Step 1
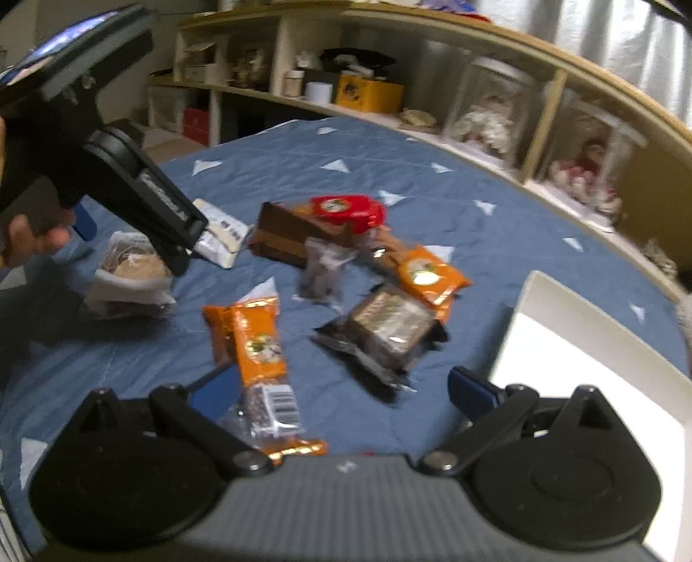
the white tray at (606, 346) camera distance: 25.8 cm
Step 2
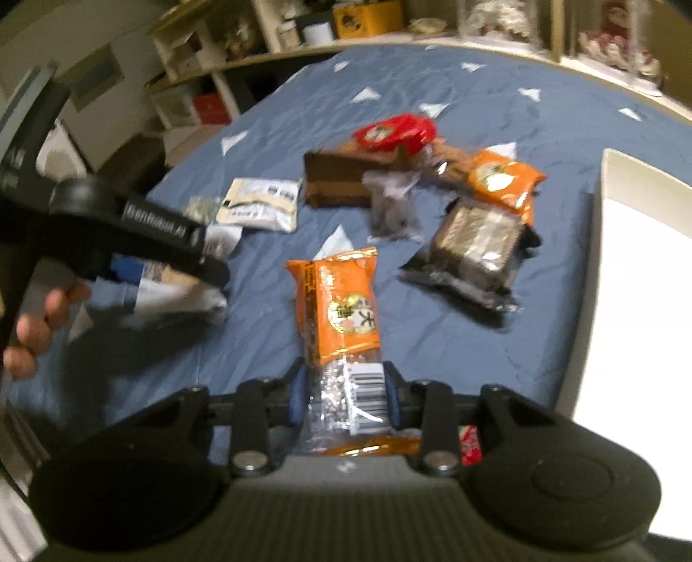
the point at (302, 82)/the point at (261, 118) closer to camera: the point at (261, 118)
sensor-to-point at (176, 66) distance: 96.4 cm
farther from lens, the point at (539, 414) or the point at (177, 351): the point at (177, 351)
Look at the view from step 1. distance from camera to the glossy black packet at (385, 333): 22.9 cm
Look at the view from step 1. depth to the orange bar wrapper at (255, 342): 20.3 cm
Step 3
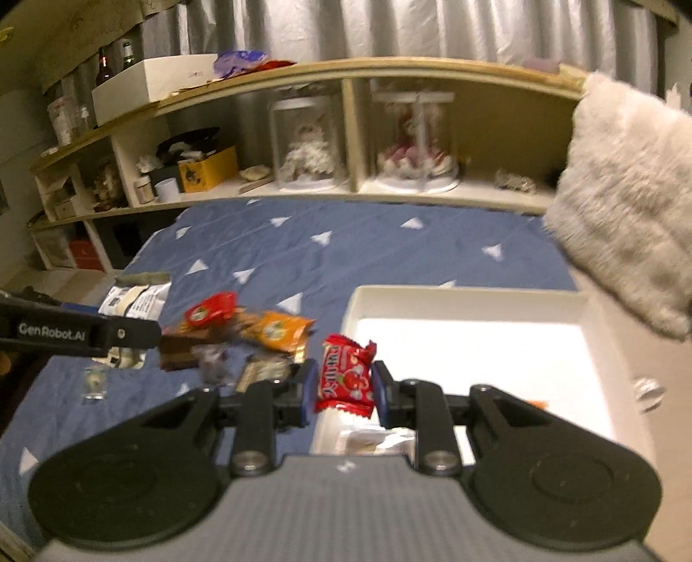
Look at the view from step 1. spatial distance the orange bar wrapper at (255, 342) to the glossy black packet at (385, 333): 9.1 cm
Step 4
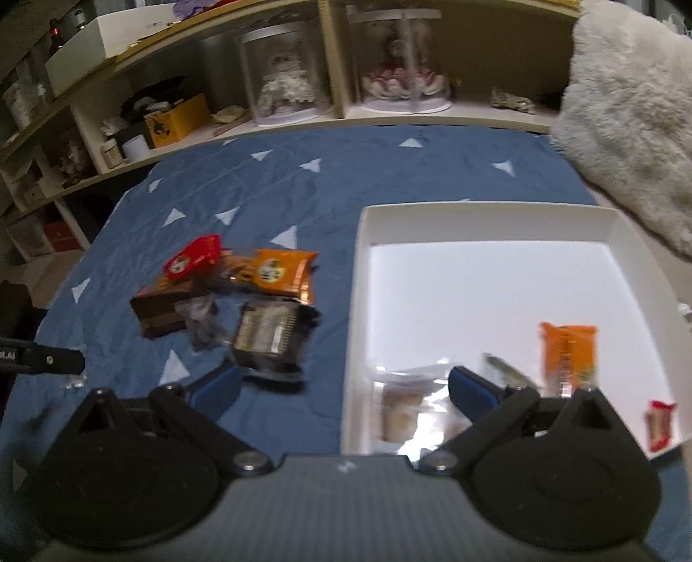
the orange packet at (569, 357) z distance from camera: 20.7 cm
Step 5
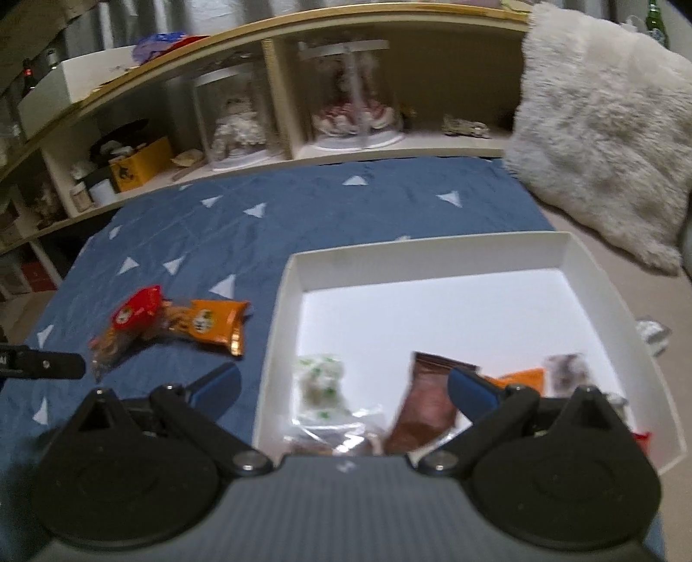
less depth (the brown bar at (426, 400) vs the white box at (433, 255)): the brown bar
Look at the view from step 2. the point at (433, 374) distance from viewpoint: 18.5 cm
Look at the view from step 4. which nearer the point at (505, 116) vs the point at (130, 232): the point at (130, 232)
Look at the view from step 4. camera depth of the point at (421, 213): 32.8 cm
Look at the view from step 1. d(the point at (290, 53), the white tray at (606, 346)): 97.6 cm
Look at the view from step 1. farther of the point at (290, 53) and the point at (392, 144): the point at (290, 53)
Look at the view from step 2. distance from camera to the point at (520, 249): 20.2 cm
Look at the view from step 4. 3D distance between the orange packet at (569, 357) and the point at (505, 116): 54.1 cm
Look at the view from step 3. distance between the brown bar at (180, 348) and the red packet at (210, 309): 6.5 cm
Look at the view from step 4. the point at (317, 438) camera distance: 23.5 cm
